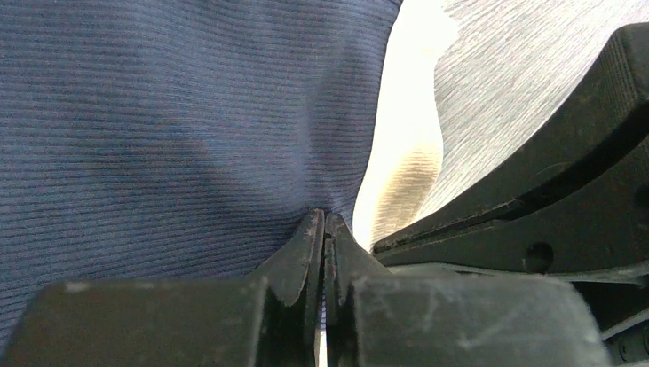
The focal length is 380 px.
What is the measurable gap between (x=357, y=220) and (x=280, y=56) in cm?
7.0

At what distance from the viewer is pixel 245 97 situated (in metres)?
0.121

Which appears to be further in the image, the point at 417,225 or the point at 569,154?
the point at 417,225

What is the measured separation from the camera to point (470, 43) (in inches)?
7.76

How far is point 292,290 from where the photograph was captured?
0.073 meters

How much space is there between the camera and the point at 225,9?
0.370 feet

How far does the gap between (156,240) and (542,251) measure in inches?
4.21

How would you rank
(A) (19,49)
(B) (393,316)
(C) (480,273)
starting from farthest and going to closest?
(C) (480,273) → (A) (19,49) → (B) (393,316)

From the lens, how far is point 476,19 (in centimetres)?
19.7

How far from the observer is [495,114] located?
220mm

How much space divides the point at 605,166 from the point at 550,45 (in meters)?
0.198

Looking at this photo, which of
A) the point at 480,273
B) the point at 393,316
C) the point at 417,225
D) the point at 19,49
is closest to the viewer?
the point at 393,316

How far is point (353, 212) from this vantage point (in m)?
0.153

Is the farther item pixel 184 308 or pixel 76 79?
pixel 76 79

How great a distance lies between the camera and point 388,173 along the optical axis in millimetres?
156

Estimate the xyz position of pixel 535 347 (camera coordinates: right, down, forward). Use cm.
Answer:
(1.7, 1.3, 3.1)

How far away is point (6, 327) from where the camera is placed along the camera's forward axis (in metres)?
0.095

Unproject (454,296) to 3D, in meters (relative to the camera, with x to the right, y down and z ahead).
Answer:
(0.011, 0.010, 0.034)

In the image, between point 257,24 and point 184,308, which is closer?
point 184,308

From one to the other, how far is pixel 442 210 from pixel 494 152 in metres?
0.109

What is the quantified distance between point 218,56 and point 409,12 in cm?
8.1

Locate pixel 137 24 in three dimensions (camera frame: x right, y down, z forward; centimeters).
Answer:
(-4.9, -4.2, 9.9)

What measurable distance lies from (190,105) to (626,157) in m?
0.106
